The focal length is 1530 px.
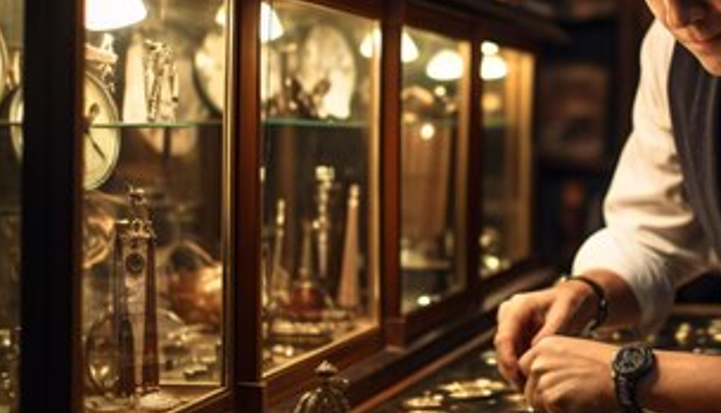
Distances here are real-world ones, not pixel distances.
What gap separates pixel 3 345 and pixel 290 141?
1164 mm

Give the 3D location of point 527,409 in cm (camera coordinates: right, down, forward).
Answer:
(33, 40, 299)

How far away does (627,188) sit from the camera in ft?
10.3

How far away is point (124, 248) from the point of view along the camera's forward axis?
281 centimetres

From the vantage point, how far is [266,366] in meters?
2.90

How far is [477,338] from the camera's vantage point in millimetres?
4062

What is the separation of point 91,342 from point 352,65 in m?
1.22

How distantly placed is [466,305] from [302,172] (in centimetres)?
96

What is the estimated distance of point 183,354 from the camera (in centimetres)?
284

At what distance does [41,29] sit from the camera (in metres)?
2.10

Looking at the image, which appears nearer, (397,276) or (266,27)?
(266,27)

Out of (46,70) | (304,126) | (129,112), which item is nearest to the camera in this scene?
(46,70)

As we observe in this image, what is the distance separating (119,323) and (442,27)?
157 centimetres

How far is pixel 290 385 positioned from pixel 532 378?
596 mm

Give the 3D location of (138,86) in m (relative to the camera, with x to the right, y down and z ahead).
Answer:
(-0.39, -0.21, 2.78)

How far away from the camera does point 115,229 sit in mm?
2767

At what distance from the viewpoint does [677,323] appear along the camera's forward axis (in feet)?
13.3

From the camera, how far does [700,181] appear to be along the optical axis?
2775 millimetres

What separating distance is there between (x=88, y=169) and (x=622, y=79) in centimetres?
435

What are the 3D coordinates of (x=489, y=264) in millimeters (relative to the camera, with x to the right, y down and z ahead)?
(408, 184, 4823)

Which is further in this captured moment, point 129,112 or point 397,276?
point 397,276

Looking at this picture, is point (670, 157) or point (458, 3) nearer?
point (670, 157)

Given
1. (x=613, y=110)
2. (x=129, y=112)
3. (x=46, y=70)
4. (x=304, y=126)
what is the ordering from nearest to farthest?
(x=46, y=70) → (x=129, y=112) → (x=304, y=126) → (x=613, y=110)
